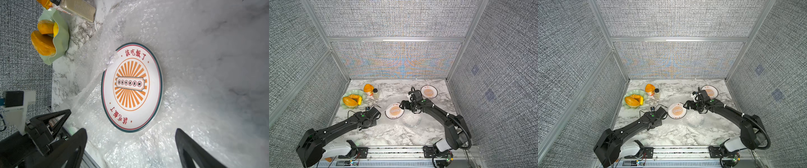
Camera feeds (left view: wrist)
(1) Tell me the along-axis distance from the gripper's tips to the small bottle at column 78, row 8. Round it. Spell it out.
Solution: twenty-six centimetres
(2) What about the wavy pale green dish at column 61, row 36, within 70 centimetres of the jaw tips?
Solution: yes
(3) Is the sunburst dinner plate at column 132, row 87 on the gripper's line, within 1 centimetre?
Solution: no
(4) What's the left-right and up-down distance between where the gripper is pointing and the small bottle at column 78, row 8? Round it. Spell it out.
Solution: fifteen centimetres left / fourteen centimetres up
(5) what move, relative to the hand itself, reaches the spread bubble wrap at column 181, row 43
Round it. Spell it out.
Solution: nine centimetres right / seven centimetres up / twelve centimetres forward
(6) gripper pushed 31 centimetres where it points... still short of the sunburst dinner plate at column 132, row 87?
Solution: no
